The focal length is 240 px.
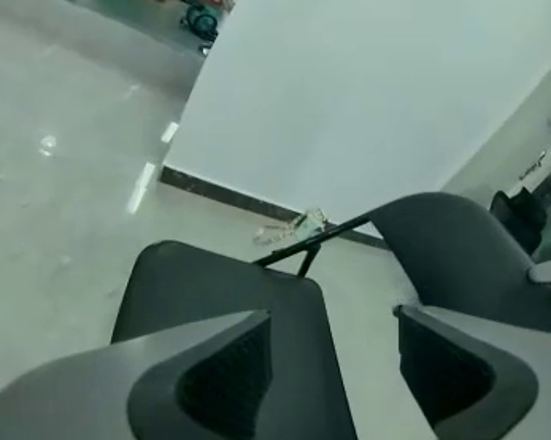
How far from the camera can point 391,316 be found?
1202mm

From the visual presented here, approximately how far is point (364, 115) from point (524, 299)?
0.914m

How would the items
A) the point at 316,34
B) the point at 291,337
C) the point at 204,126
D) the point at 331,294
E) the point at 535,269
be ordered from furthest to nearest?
the point at 331,294, the point at 204,126, the point at 316,34, the point at 291,337, the point at 535,269

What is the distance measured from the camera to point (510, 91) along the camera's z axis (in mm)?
773

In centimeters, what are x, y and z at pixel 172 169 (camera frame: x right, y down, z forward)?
(-45.8, -21.3, 104.7)

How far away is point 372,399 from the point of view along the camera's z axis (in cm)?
82.1

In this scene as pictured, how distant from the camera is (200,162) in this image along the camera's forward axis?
104.6 centimetres

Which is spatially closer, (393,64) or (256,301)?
(256,301)

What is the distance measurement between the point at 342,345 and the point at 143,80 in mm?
2057

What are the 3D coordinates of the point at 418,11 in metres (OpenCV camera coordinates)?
(0.486, -0.774, 0.585)

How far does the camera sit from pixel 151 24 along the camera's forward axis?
5.387 ft

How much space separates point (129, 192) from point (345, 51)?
1010 mm

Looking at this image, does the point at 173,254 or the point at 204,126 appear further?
the point at 204,126

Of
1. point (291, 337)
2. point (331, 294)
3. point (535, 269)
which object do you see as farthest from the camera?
point (331, 294)

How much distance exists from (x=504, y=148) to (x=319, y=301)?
63.79 inches

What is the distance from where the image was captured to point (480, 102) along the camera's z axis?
83.8 cm

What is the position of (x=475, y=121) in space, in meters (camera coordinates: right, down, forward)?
(1.039, -0.516, 0.916)

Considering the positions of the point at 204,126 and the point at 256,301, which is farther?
the point at 204,126

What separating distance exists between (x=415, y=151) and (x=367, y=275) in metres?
0.777

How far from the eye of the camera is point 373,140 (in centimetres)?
100.4

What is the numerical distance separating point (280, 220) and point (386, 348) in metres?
0.858

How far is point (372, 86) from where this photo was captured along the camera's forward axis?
0.817 meters

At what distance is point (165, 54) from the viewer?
5.063 feet
